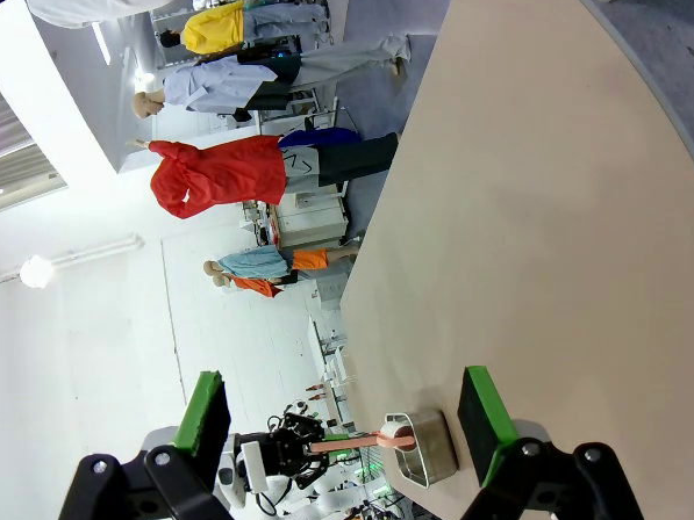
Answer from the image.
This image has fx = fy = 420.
Which sits further from the lens, the spot at (249, 341) or the table @ (534, 217)?

The spot at (249, 341)

Which sits further from the lens, the pan @ (429, 447) or the spot at (21, 272)?

The spot at (21, 272)

Which sits further from the lens, the spot at (36, 423) or the spot at (692, 85)?

The spot at (36, 423)

Which sits further from the lens, the spot at (541, 100) or the spot at (352, 33)?

The spot at (352, 33)

Judging from the image, how far is the table @ (534, 217) from the pan @ (429, 447)?

0.40 m

More than 6 m between the camera and the spot at (2, 403)? (Y/N)

N

